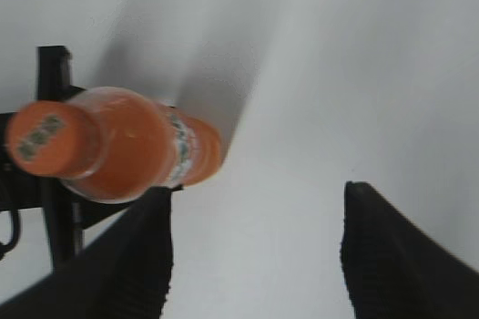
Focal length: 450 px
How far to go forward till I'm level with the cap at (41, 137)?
6.3 centimeters along the approach axis.

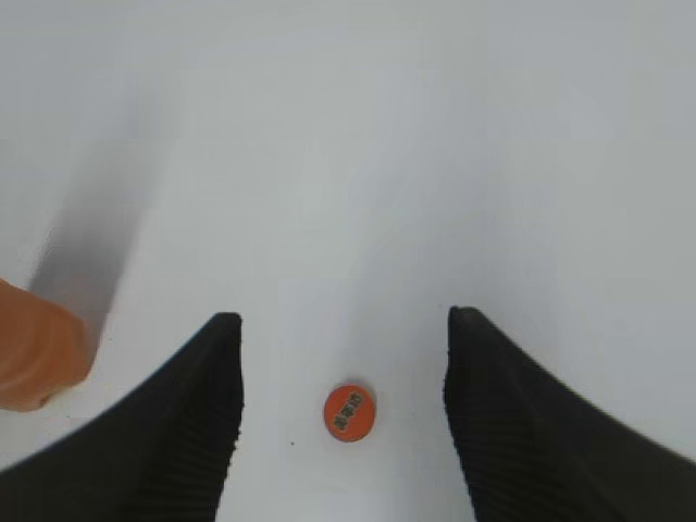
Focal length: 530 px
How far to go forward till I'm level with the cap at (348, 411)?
12.6 centimeters along the approach axis.

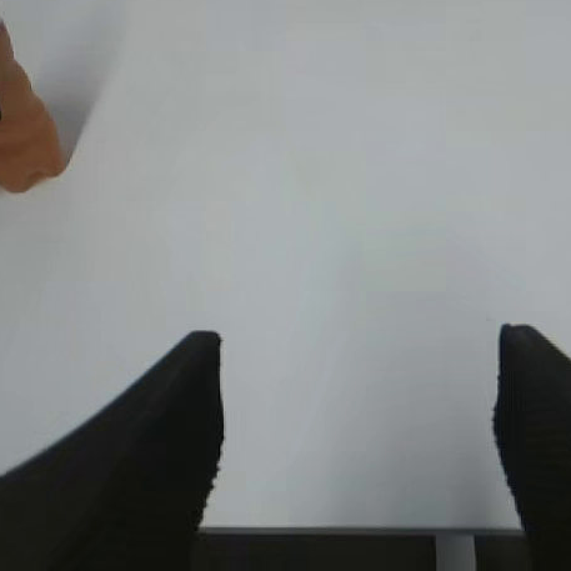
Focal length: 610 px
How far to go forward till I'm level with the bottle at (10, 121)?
31.5 centimeters along the approach axis.

